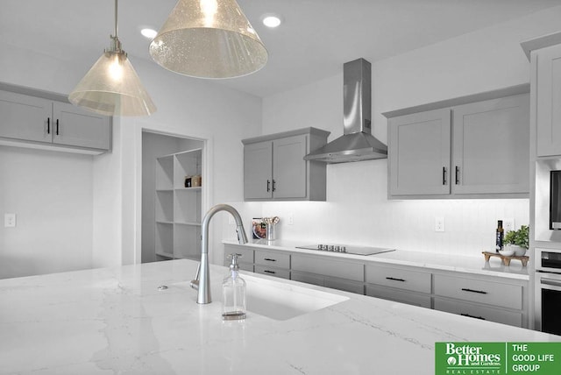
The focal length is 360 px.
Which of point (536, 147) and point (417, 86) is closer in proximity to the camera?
point (536, 147)

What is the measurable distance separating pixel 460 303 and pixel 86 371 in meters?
2.32

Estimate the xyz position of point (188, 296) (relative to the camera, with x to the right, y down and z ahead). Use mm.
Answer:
(-397, 474, 1571)

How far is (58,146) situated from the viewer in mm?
3303

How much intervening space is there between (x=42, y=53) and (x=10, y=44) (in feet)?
0.79

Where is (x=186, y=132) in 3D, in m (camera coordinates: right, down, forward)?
(-1.01, -0.59, 3.88)

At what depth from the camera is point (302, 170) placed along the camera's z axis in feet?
12.7

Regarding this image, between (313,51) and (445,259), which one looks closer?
(445,259)

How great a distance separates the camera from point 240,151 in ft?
14.8

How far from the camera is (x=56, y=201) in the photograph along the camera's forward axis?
3.61 metres

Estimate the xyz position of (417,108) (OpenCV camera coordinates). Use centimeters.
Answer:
(113, -65, 297)

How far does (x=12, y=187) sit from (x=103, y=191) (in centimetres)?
76

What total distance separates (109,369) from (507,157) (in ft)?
8.81

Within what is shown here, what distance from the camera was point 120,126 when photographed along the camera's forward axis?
3.40m

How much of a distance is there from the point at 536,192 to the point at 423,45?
1.73 m

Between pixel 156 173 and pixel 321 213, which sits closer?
pixel 321 213

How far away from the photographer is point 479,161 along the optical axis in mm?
2666

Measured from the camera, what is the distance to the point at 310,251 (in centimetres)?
333

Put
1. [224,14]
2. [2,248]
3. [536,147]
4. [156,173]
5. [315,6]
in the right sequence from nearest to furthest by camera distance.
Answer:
[224,14], [536,147], [315,6], [2,248], [156,173]

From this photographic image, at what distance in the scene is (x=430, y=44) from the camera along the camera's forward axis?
3230mm

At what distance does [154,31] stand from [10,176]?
1.90 meters

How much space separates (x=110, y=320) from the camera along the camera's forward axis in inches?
49.6

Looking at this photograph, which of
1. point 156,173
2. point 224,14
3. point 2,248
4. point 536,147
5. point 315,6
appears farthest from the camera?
point 156,173
